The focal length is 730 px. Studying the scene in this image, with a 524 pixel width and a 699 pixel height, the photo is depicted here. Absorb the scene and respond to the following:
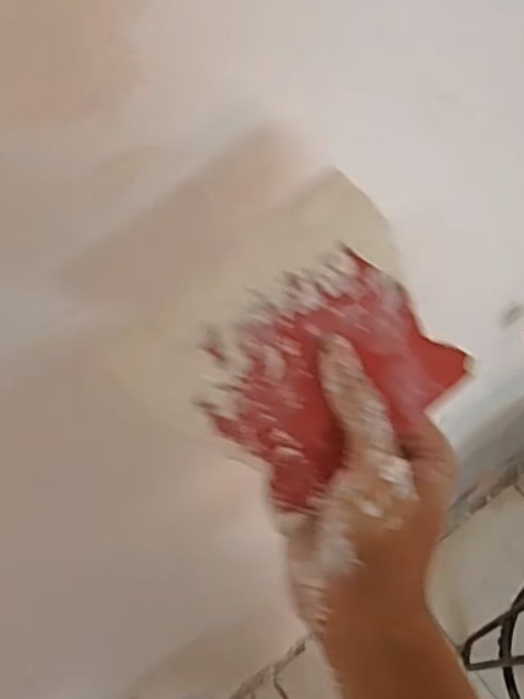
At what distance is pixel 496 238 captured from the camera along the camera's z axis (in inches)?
28.64

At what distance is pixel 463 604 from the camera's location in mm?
1367

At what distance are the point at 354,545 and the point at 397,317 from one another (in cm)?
9.5

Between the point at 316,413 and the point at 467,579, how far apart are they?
121.3 cm

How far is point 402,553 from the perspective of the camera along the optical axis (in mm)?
275

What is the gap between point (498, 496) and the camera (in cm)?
136.4

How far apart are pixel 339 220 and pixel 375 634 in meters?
0.17

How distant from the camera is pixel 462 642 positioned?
126.8cm

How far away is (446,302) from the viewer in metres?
0.75

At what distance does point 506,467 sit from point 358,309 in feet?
3.75

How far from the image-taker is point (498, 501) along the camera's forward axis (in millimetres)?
1363

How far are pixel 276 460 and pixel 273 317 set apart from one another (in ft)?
0.19

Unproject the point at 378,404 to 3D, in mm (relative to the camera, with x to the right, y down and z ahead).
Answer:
(46, 22, 281)

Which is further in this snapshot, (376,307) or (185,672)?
(185,672)

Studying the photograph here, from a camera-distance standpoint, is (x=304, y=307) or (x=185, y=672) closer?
(x=304, y=307)

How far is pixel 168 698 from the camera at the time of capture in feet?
3.24

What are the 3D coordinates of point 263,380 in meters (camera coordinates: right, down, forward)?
(0.001, 0.013, 0.299)

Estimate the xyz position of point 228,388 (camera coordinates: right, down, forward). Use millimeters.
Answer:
(-13, 16, 299)

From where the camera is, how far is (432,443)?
300mm

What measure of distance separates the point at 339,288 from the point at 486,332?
20.49 inches
